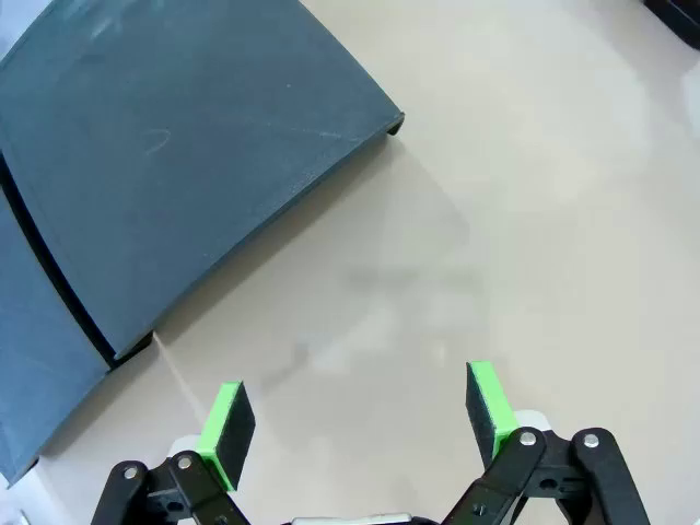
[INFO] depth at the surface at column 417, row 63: 25.8cm
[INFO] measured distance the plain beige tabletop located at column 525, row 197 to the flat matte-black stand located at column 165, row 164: 21.8cm
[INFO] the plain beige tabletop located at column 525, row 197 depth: 23.8cm
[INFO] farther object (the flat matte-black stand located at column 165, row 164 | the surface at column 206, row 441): the flat matte-black stand located at column 165, row 164
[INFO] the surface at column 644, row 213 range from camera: 22.2cm
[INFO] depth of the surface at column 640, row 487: 20.1cm
